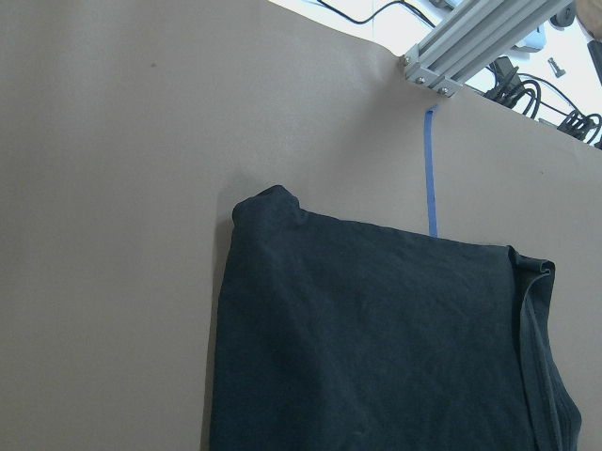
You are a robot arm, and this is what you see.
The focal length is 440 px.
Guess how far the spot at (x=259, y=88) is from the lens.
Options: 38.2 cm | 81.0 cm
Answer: 38.2 cm
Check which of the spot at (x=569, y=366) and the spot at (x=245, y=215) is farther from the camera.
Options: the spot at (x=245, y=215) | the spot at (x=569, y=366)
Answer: the spot at (x=569, y=366)
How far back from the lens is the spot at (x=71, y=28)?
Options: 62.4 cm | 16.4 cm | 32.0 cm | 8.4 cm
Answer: 32.0 cm
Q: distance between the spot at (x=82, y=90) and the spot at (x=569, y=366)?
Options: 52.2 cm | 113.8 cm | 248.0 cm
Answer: 52.2 cm
